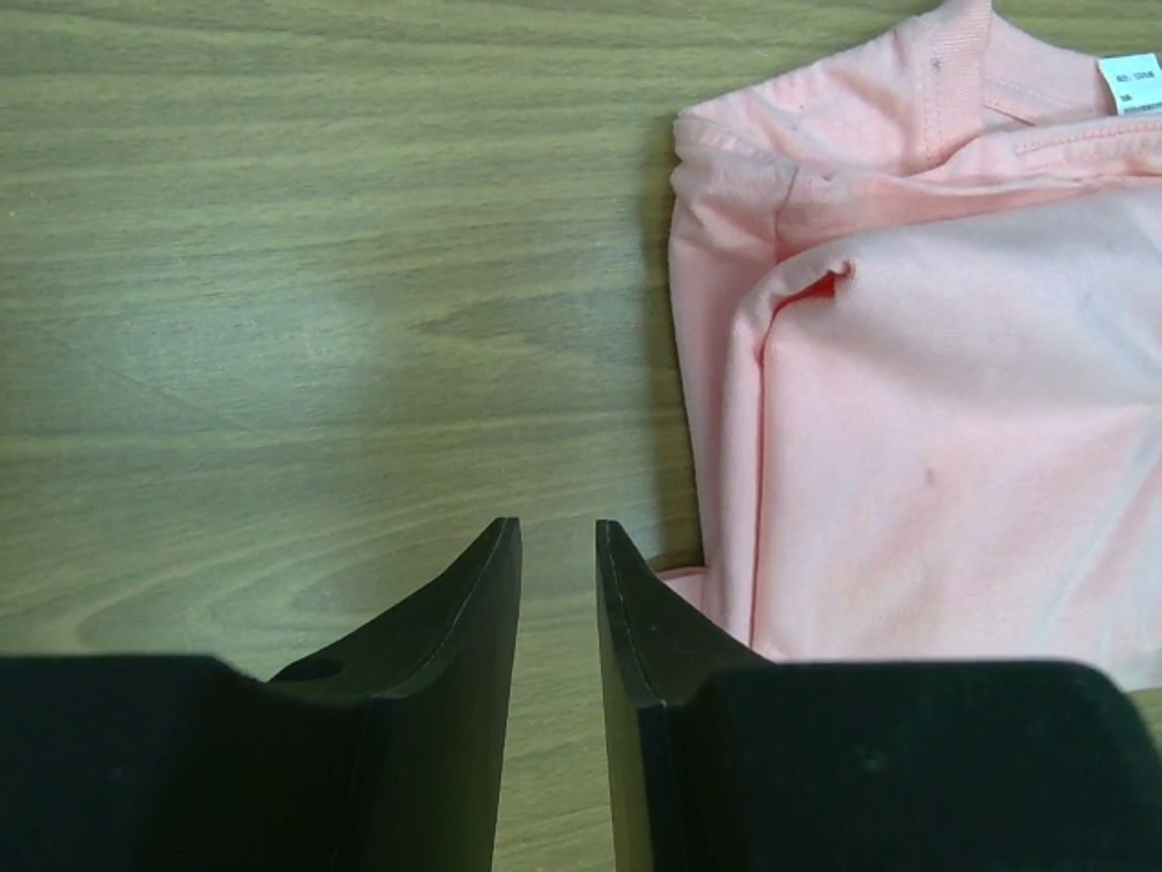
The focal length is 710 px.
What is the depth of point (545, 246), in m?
0.206
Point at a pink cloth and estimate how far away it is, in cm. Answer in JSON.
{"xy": [917, 237], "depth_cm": 19.5}
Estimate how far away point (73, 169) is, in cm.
17.6
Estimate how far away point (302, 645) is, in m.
0.212
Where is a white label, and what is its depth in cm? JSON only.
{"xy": [1132, 77], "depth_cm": 23.6}
